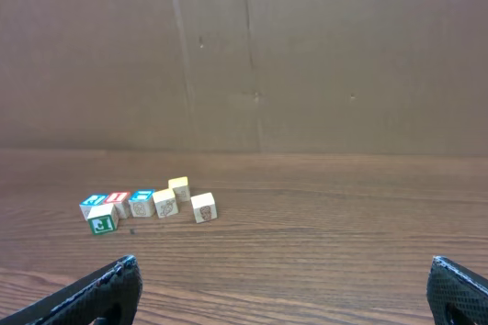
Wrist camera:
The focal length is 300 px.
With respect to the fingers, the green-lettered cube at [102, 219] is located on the left.
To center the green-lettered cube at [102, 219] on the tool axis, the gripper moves 10.0 inches left and 6.8 inches down.
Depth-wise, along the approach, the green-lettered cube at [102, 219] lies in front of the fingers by 10.7 inches.
